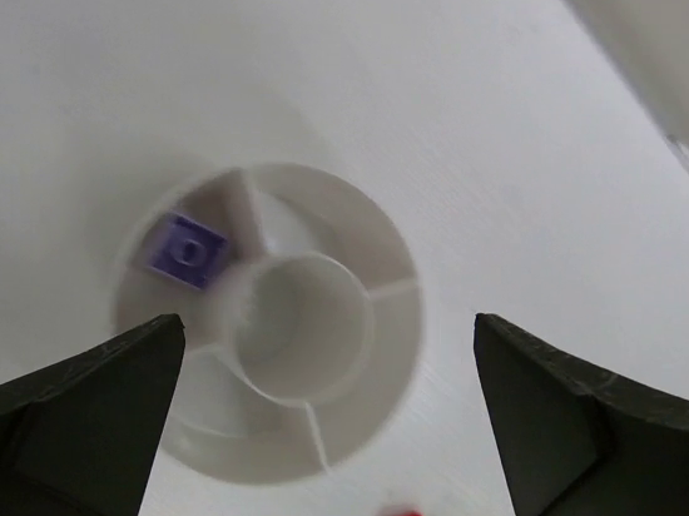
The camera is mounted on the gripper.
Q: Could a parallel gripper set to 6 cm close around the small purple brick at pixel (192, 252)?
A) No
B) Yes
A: B) Yes
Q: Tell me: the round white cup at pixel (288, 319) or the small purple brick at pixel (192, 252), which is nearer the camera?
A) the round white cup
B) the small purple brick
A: B) the small purple brick
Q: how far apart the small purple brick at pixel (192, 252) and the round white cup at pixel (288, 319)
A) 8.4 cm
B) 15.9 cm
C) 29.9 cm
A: A) 8.4 cm
